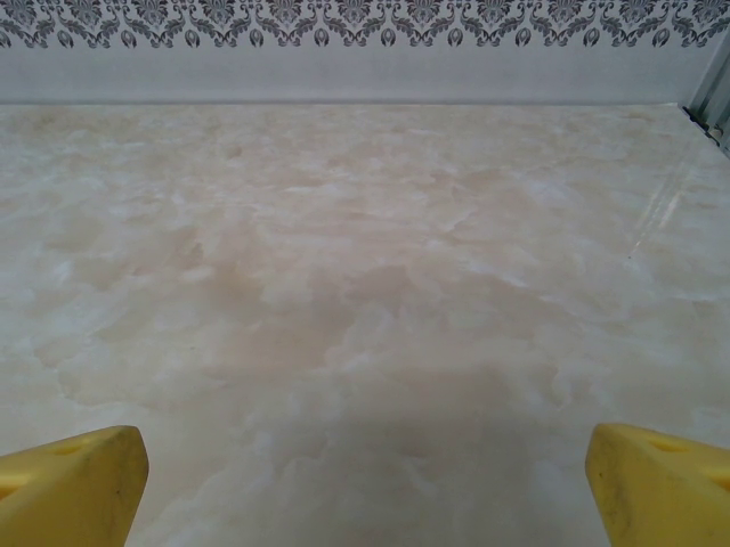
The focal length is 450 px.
**Question:** For this image, determine the depth of pixel (610,185).
**Answer:** 308 millimeters

**Question:** Depth-wise, how much farther is pixel (376,139) than pixel (264,244)?
**Answer:** 85 millimeters

**Question:** which one is more distant pixel (38,319) or pixel (453,166)
**Answer:** pixel (453,166)

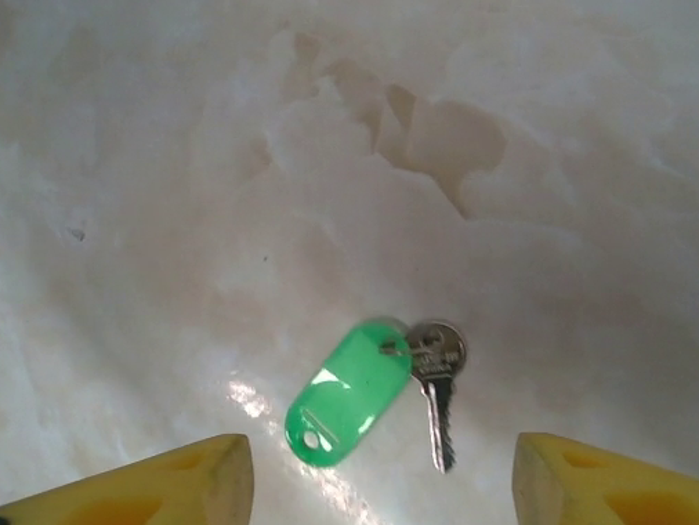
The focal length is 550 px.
**Question:** For this image, determine the depth of pixel (250,427).
**Answer:** 171 millimeters

